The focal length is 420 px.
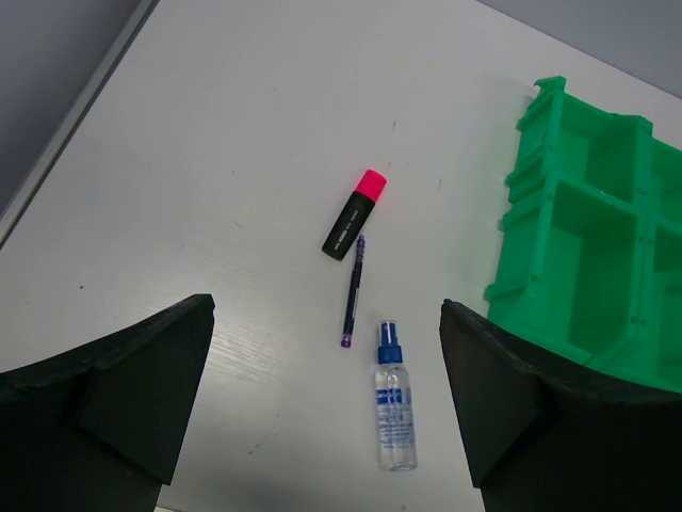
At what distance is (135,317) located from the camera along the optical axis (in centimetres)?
36.3

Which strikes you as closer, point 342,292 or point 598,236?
point 342,292

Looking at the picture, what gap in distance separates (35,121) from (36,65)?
49 mm

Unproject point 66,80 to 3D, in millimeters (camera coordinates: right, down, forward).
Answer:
(-273, -178, 411)

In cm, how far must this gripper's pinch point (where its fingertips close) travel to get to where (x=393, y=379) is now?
25.8

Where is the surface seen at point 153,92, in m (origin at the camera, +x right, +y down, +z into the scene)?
(-0.193, -0.173, 0.429)

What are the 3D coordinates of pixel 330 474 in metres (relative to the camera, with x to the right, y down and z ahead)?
(-0.009, 0.188, 0.365)

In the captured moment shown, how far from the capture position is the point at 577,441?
62 mm

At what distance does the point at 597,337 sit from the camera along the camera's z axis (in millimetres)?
422

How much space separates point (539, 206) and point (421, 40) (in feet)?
0.92

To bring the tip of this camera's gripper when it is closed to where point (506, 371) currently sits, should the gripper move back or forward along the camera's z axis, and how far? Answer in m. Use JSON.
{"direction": "back", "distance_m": 0.062}

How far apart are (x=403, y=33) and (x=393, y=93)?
9.7cm

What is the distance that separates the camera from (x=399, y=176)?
1.545 feet

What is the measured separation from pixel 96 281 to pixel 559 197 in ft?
1.52

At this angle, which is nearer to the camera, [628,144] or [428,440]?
[428,440]

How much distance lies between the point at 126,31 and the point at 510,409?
52.6 cm

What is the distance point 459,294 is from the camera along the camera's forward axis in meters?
0.45

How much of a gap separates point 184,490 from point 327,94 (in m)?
0.42

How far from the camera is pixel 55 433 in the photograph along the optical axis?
0.07 meters

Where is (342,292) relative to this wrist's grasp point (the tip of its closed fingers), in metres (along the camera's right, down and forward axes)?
(0.007, 0.016, 0.266)

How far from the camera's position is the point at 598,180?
0.51m

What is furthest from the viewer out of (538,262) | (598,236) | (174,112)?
(598,236)

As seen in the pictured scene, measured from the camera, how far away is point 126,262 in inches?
14.73

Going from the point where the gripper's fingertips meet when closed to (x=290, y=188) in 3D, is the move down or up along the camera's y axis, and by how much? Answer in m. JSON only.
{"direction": "up", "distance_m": 0.091}

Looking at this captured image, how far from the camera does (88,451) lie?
3.09 inches

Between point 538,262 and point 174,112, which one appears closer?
point 538,262

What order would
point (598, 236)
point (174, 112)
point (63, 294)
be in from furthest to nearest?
point (598, 236) → point (174, 112) → point (63, 294)
